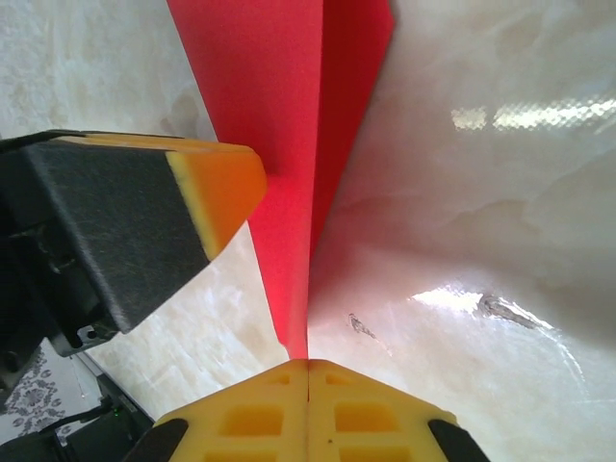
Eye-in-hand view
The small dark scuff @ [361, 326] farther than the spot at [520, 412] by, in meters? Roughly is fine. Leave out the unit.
0.03
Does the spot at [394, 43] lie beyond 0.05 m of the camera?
Yes
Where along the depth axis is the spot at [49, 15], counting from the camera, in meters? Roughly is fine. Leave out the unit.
0.27
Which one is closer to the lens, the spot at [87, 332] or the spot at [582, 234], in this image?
spot at [582, 234]
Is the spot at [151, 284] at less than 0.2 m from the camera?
Yes
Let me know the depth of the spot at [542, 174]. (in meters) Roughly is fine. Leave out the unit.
0.09
